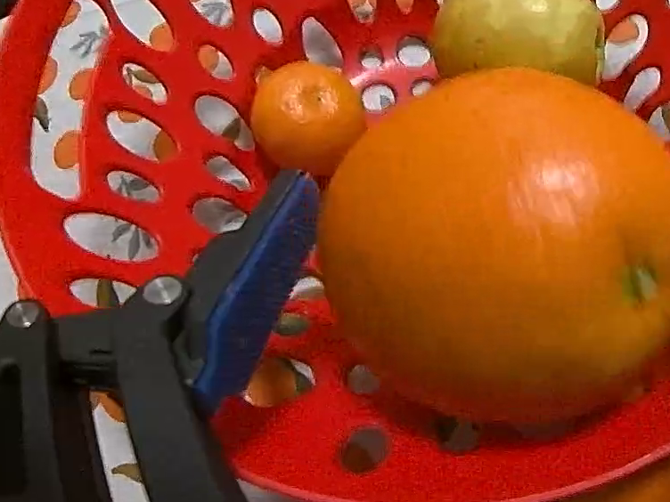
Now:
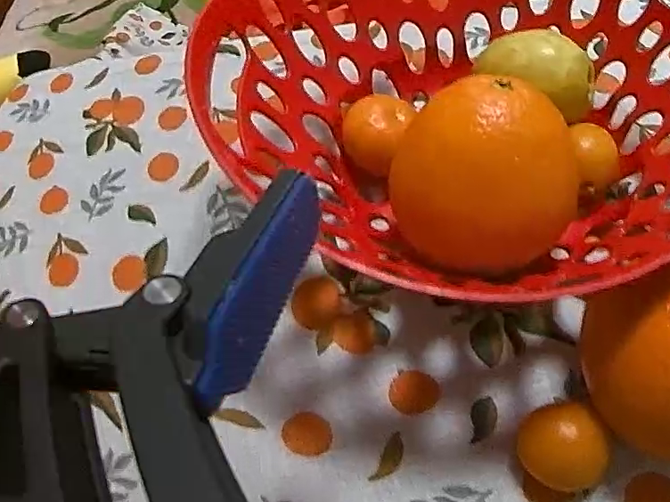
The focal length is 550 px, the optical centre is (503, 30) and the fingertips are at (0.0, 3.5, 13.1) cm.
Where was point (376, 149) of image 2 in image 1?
[288, 142]
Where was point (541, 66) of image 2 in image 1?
[528, 30]
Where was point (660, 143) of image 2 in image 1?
out of view
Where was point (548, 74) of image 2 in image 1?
[538, 42]
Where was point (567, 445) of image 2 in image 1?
out of view
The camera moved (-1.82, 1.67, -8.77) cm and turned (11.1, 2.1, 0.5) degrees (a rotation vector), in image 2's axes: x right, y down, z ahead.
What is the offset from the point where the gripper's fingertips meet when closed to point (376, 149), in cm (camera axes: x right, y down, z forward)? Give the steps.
Same point in image 1: (288, 142)
Lens distortion: large, but it has little effect on this depth
Corrected for the turn = (288, 142) rotated by (-11.1, -2.1, -0.5) degrees = (252, 264)
Disparity in x = 252 - 376 = -124 px
Pixels from centre = 252 - 503 = -251 px
Depth = (focal length × move right - pixels from centre × move ahead) / disparity = (550 × (-1.82) - (-251) × (-8.77)) / (-124) = (-1001 - 2201.27) / (-124) = -3202.27 / (-124) = 25.8 cm
Right of the camera ≈ -6.2 cm
Down from the camera ≈ 5.7 cm
Offset = (right, down, depth) - fingertips = (-6.2, 5.7, 25.8) - (0.0, 3.5, 13.1) = (-6.2, 2.2, 12.7) cm
Between the fingers? no
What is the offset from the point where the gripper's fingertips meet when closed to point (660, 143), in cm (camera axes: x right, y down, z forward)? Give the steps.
Same point in image 1: out of view, so can't triangulate
Estimated depth ≈ 26.1 cm
Right of the camera ≈ 7.8 cm
Down from the camera ≈ 5.6 cm
Offset = (right, down, depth) - fingertips = (7.8, 5.6, 26.1) - (0.0, 3.5, 13.1) = (7.8, 2.1, 13.0) cm
Between the fingers? no
